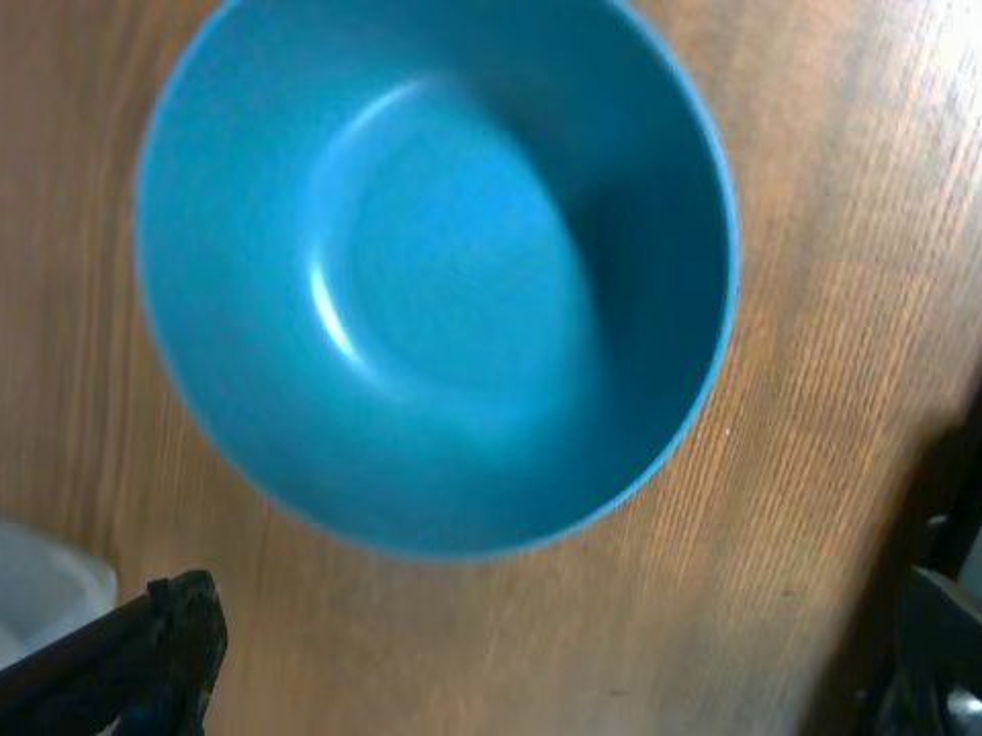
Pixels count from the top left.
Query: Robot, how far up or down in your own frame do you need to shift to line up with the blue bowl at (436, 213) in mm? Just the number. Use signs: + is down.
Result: -23
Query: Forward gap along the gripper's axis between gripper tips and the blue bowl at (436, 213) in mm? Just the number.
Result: 163
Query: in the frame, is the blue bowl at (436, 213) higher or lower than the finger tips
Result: higher
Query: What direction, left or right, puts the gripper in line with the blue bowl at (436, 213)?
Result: left
